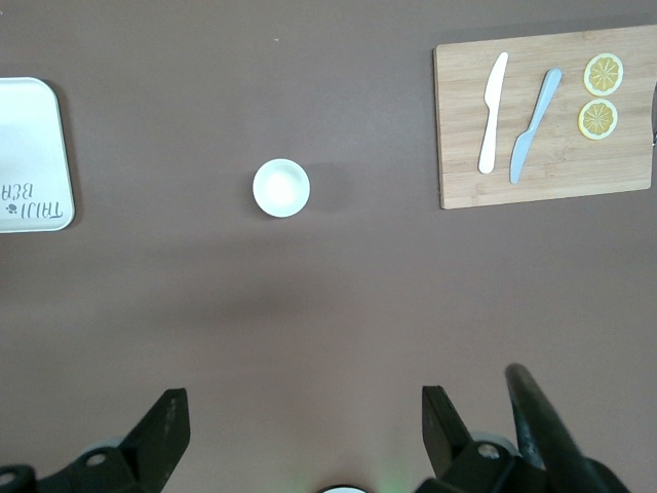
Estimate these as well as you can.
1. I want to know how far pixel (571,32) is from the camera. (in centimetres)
about 57.9 cm
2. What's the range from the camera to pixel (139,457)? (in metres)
about 0.113 m
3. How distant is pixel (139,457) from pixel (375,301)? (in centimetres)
about 55.0 cm
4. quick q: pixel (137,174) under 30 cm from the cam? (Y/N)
N
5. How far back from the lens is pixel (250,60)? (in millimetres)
about 576 mm
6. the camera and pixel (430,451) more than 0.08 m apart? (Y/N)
Y
